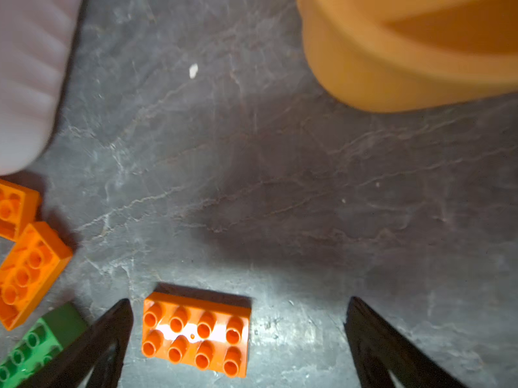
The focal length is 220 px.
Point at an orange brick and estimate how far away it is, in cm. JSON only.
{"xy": [36, 262], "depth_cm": 14.5}
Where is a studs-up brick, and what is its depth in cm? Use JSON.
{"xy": [195, 332], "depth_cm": 12.5}
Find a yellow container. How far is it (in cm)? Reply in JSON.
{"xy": [396, 55], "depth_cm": 5.3}
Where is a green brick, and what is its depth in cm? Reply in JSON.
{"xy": [55, 330], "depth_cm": 13.5}
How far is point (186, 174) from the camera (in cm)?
13.4
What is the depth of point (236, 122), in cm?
12.8
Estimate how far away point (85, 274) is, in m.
0.149
